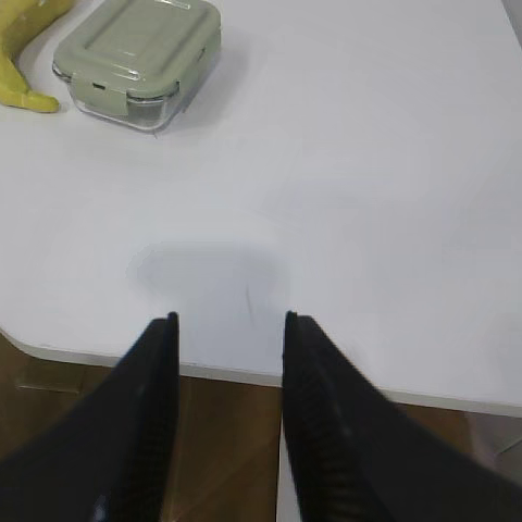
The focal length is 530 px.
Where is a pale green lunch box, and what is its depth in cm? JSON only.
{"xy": [139, 57], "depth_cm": 41.2}
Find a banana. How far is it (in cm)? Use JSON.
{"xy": [13, 22], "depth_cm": 47.4}
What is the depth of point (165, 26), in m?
0.440
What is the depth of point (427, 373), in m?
0.339
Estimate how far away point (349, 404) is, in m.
0.082
